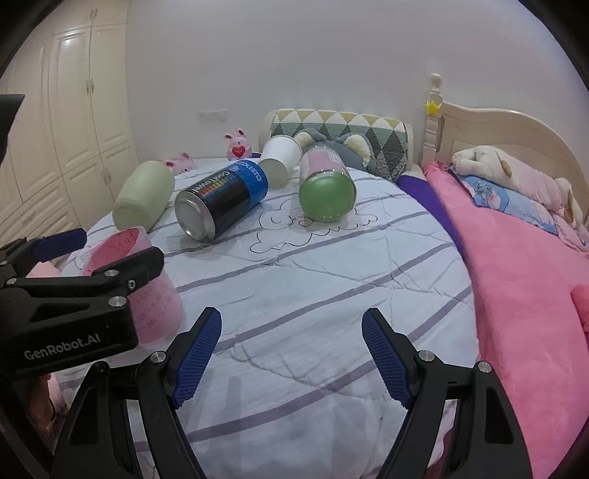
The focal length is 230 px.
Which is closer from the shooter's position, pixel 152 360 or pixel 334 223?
pixel 152 360

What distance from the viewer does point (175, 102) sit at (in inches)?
47.08

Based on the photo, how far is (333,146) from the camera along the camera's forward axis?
84.0cm

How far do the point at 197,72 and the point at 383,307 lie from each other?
63.63 inches

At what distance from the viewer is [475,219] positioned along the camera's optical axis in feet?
1.835

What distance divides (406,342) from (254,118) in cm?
138.8

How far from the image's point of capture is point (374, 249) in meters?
0.220

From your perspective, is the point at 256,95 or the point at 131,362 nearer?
the point at 131,362

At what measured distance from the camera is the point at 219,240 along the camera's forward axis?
0.240m

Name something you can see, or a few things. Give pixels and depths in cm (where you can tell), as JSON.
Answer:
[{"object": "cup", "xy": [147, 291], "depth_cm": 11.7}, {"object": "pink bed", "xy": [523, 265]}]

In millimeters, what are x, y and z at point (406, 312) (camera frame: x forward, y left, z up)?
(155, -89, -46)

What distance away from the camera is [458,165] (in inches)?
29.78

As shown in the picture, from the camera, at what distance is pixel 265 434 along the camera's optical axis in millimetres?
93

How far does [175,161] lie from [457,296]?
2.508 ft

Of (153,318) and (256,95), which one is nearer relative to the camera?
(153,318)

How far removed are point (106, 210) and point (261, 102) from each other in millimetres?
1525

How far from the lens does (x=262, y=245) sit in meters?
0.230

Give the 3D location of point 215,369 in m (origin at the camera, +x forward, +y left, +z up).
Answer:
(0.125, 0.048, -0.074)
